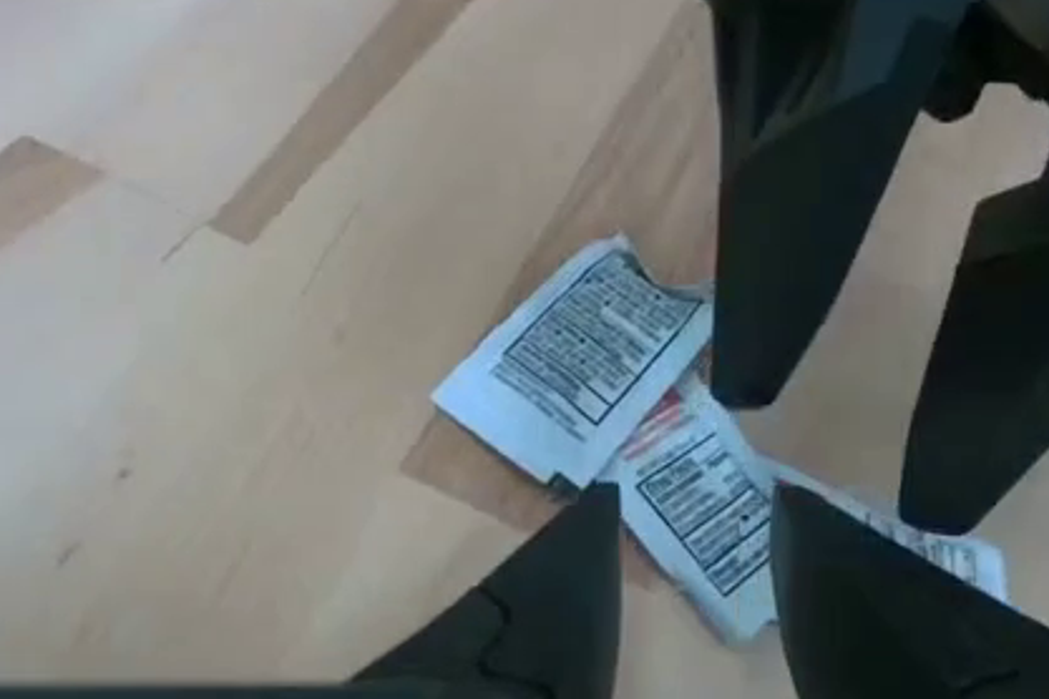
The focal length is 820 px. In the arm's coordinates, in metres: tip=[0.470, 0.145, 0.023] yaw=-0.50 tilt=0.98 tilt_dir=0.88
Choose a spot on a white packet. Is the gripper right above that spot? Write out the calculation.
White packet: at (594, 348)
Spot straight below the gripper: (633, 589)
Gap right in the picture ≈ -0.008 m
Gap up in the picture ≈ 0.042 m
Picture right, in the arm's axes = (cos(yaw), sin(yaw)) = (cos(-0.50), sin(-0.50)) = (0.878, -0.479)
Picture up, in the arm's axes = (-sin(yaw), cos(yaw)) = (0.479, 0.878)
Move = gap right × picture right + gap up × picture up = -0.008 × (0.878, -0.479) + 0.042 × (0.479, 0.878) = (0.013, 0.041) m
New position = tip + move = (0.470, 0.145) + (0.013, 0.041) = (0.483, 0.186) m
Length of the move = √(0.013² + 0.041²) = 0.043 m
Lined up (within 0.02 m)? 0.043 ≥ 0.02, so no
